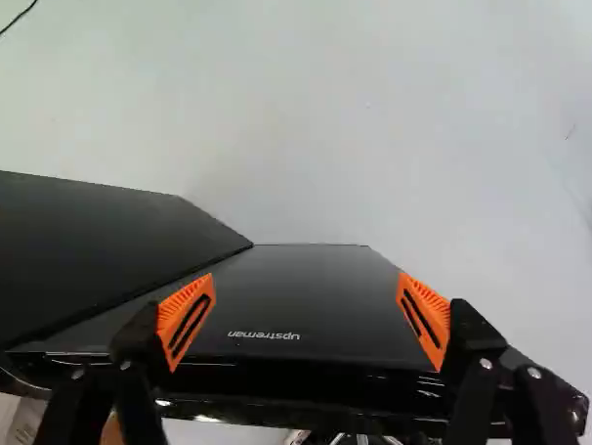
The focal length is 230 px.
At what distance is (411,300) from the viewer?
0.498 ft

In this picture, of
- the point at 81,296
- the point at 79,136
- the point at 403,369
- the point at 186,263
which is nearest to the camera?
the point at 403,369

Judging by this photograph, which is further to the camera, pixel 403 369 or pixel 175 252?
pixel 175 252

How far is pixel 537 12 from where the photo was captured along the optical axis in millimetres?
840

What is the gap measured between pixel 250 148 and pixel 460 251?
3.090ft

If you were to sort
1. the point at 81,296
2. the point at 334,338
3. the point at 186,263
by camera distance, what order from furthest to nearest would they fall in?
the point at 186,263
the point at 81,296
the point at 334,338

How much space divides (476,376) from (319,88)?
104.0 cm

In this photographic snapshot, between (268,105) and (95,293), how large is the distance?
0.887m

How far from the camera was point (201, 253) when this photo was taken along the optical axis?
60.5 cm

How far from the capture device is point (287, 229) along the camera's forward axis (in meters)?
0.968

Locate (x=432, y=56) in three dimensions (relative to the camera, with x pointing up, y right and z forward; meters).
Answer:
(0.644, 0.529, 0.891)

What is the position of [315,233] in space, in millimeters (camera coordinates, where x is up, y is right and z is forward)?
(-45, 80, 956)

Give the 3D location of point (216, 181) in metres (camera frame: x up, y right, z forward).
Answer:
(0.174, -0.336, 1.005)

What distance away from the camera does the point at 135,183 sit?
3.463 ft

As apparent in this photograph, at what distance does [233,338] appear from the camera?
0.647 ft

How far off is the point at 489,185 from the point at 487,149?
14.0cm

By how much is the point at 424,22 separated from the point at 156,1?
1.120m

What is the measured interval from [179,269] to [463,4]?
134.9 cm

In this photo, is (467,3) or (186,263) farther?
(467,3)

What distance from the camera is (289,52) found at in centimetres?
95.4

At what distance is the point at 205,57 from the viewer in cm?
99.6

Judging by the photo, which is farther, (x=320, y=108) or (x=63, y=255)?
(x=320, y=108)

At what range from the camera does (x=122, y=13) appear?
103.6 cm
